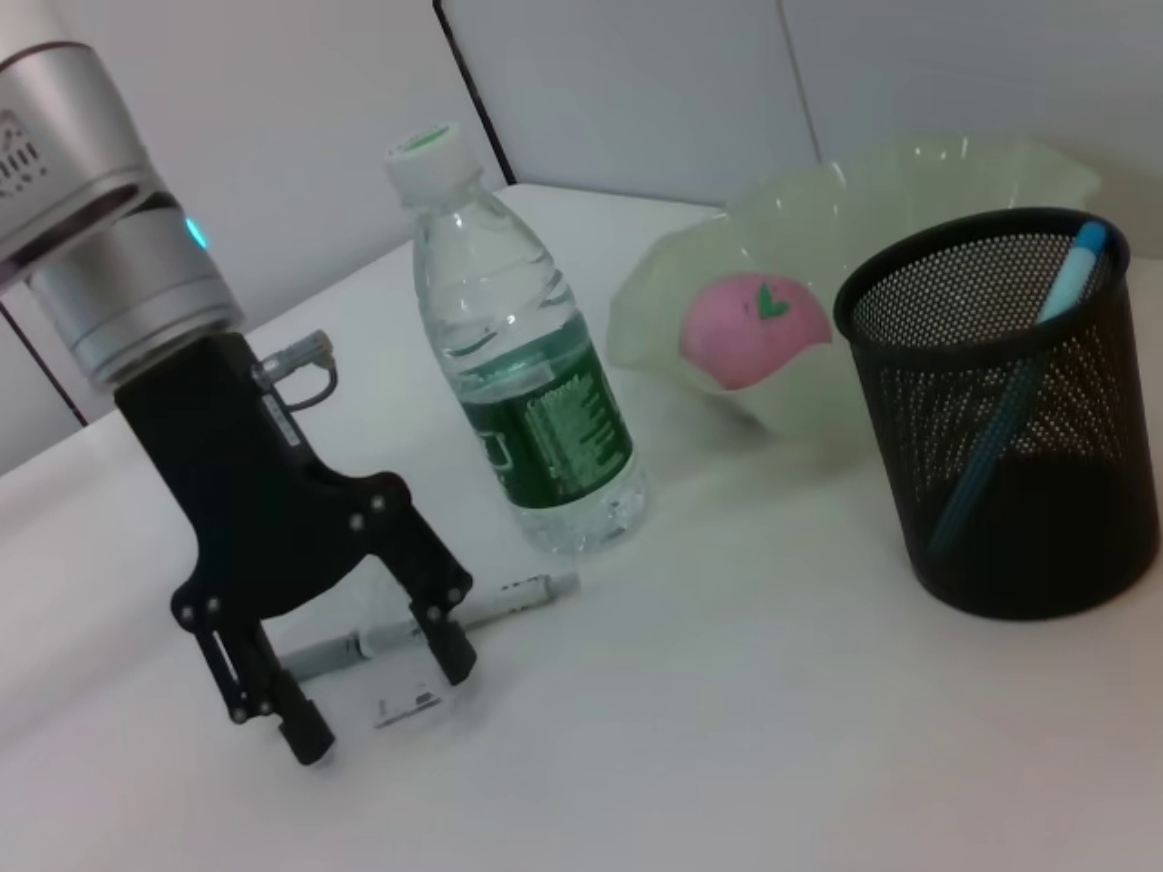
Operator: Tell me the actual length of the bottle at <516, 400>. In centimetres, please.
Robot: Approx. 17.9 cm
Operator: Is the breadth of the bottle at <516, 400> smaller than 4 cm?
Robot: Nope
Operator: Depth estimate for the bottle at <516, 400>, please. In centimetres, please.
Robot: Approx. 42.2 cm
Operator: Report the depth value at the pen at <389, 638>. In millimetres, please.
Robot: Approx. 455 mm
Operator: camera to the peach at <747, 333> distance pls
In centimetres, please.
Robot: Approx. 47.3 cm
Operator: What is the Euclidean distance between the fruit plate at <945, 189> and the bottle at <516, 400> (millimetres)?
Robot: Approx. 259 mm
